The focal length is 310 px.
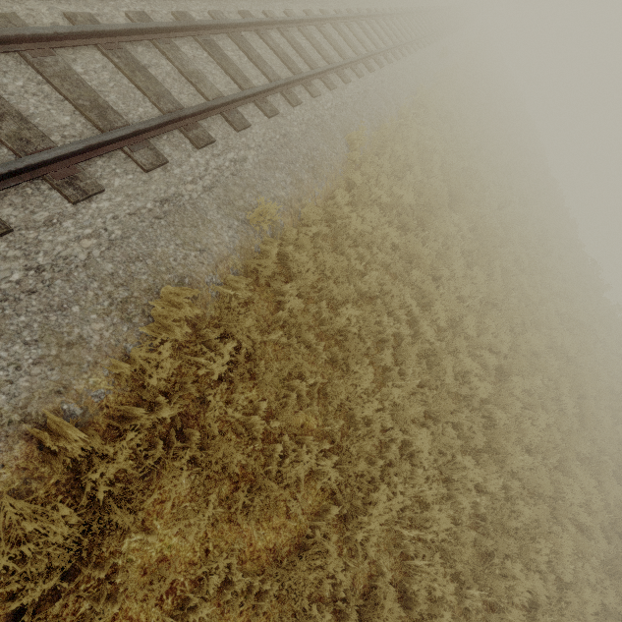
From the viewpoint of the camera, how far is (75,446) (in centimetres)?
291

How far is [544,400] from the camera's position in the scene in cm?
970

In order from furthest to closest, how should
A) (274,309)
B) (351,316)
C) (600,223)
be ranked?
1. (600,223)
2. (351,316)
3. (274,309)

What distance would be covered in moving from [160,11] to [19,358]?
261 inches

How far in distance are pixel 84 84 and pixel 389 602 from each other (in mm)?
7843

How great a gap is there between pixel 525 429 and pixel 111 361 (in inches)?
357

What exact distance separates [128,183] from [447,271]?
783 centimetres

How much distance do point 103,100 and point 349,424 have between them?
6093 mm

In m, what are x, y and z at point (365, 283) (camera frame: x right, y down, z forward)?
(1.13, -0.58, 6.58)

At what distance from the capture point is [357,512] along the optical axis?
4610 mm

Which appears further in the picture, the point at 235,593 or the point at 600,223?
the point at 600,223

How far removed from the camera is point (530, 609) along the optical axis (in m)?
6.12

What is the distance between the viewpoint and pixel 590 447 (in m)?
9.86

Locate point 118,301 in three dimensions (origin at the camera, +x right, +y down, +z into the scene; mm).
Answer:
(-2228, -114, 3643)

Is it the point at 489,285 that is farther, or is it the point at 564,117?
the point at 564,117

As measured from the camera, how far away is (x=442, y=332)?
7.86 m

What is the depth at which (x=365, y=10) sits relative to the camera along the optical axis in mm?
13479

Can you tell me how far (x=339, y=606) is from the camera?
13.5 ft

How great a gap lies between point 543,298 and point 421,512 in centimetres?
1110

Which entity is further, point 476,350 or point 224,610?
point 476,350

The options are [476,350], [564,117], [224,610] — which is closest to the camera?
[224,610]
